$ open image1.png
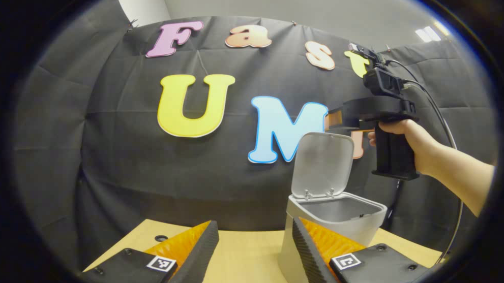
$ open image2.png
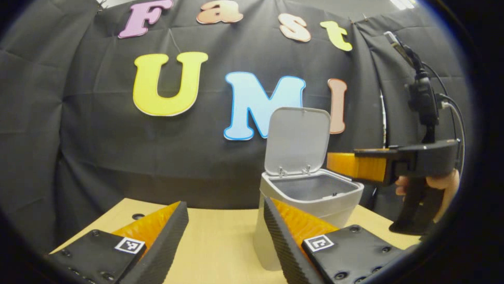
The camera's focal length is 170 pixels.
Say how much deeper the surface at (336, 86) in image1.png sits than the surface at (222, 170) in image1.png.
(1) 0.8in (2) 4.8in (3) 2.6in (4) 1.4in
(2) 4.8in
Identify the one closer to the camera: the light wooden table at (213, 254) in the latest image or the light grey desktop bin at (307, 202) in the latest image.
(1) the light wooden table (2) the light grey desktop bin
(2) the light grey desktop bin
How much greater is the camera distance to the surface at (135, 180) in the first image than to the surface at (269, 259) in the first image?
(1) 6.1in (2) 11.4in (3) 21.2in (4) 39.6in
(1) 6.1in
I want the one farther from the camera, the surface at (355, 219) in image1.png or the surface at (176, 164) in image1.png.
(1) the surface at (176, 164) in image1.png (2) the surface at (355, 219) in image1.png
(1) the surface at (176, 164) in image1.png
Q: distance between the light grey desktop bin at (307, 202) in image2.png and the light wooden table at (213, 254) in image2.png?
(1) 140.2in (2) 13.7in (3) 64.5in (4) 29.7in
(2) 13.7in
